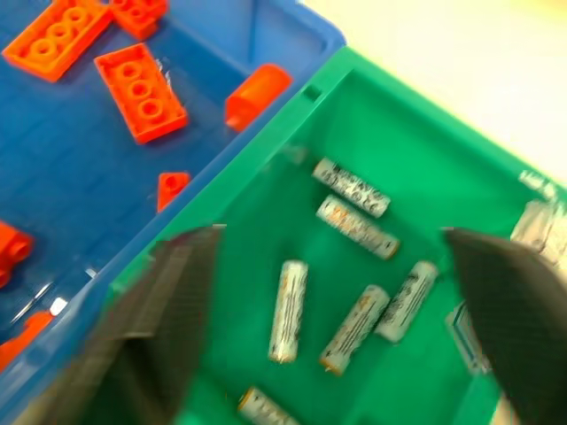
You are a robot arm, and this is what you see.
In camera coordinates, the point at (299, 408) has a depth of 18.0 centimetres.
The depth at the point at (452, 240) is 9.6 centimetres.
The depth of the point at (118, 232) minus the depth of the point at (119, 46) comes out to -3.8 centimetres.
